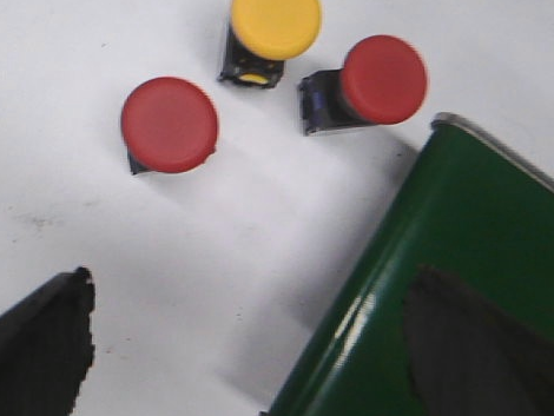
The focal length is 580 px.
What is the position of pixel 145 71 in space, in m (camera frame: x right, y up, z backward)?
(-0.068, 0.071, -0.295)

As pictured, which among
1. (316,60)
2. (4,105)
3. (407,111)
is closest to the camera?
(407,111)

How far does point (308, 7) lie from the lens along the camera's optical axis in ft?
0.78

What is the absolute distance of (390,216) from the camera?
0.838ft

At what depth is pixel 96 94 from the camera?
11.37 inches

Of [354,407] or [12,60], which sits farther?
[12,60]

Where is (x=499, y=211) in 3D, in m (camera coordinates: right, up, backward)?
(0.097, -0.001, -0.258)

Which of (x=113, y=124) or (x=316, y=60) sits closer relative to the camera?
(x=113, y=124)

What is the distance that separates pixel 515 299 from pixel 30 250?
0.23 m

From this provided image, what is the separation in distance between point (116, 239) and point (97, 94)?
74 millimetres

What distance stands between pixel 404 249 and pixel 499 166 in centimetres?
5.7

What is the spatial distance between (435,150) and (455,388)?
0.17m

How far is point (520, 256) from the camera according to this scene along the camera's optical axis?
260 millimetres

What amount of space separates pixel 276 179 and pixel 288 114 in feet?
0.12

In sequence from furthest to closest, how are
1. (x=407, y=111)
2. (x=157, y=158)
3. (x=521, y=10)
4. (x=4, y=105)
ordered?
1. (x=521, y=10)
2. (x=4, y=105)
3. (x=407, y=111)
4. (x=157, y=158)

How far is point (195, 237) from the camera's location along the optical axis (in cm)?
29.8

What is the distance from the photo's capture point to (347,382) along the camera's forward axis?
0.793 feet

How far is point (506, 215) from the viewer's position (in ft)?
0.85

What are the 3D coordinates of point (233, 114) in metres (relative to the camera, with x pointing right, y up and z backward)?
(-0.023, 0.050, -0.304)

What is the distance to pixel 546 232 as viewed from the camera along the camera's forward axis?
0.26 m

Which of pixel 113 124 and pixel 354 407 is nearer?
pixel 354 407

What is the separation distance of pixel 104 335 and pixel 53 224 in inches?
2.37

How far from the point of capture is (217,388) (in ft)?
0.98
